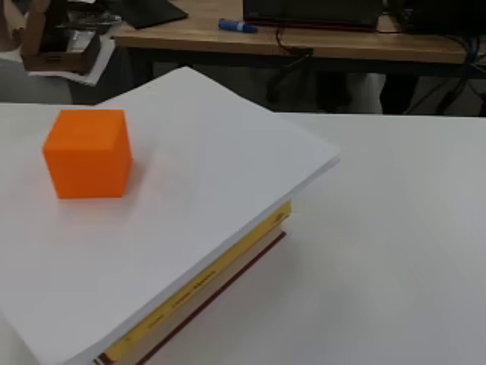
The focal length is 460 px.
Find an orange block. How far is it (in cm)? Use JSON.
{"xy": [87, 146], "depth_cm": 32.0}
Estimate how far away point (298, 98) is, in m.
2.493
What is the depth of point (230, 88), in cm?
254.4
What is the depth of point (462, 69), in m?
1.187
